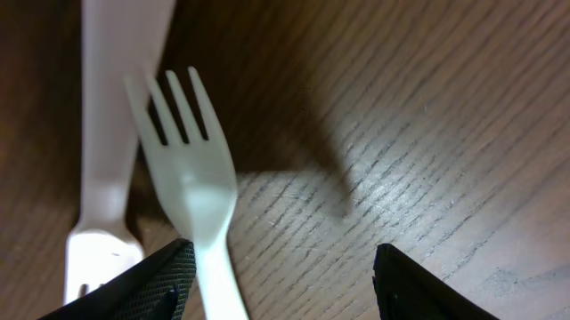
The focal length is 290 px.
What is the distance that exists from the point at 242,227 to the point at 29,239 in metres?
0.08

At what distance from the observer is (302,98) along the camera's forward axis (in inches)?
3.53

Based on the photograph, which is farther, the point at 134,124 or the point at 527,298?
the point at 527,298

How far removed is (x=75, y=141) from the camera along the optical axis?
0.09 metres

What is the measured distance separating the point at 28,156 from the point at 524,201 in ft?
0.58

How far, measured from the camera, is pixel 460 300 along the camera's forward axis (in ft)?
0.20

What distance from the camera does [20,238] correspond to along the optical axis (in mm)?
104

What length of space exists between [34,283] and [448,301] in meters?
0.14

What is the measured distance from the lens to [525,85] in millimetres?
93

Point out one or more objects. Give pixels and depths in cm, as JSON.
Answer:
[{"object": "white plastic fork", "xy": [192, 178], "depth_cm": 9.8}]

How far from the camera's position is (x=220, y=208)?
0.10 metres

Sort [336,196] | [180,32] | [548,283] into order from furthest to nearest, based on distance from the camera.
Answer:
[548,283] → [336,196] → [180,32]

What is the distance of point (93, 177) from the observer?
0.10 meters

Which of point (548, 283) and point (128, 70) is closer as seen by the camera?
point (128, 70)

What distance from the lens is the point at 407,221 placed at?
112 mm

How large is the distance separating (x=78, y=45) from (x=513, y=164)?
14.7 cm

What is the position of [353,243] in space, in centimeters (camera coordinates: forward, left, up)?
(11.5, -2.8, -3.4)

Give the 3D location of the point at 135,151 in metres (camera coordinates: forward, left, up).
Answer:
(0.093, 0.048, 0.002)
